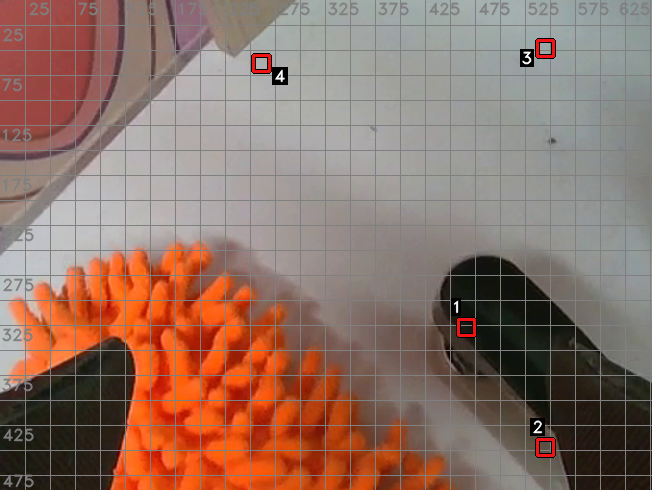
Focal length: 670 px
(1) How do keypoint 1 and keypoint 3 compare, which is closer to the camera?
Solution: Keypoint 1
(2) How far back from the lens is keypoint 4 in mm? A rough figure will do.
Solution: Around 342 mm
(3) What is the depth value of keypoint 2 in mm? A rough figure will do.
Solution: Around 213 mm
